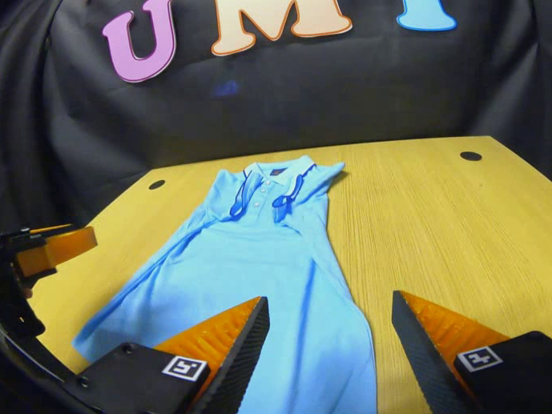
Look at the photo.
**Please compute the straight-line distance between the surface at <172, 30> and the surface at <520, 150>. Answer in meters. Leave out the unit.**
1.104

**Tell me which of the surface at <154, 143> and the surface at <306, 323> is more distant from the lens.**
surface at <154, 143>

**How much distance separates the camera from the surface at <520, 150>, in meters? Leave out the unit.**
0.507

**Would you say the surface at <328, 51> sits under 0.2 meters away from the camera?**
no

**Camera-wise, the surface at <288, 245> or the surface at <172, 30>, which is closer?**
surface at <288, 245>

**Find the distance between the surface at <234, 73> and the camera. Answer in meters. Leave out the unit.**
0.564

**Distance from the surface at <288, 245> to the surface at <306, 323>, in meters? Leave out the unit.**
0.140

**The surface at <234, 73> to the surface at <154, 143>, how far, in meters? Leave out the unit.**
0.378

